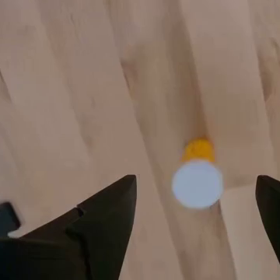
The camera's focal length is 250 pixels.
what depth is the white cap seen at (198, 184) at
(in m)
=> Estimated at 0.13 meters.
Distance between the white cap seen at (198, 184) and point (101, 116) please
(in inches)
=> Roughly 4 inches.
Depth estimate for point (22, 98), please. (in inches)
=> Somewhere near 8 inches.
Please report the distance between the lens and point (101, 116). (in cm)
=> About 19 centimeters.
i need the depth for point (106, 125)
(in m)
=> 0.19 meters, roughly.
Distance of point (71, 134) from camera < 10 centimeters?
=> No
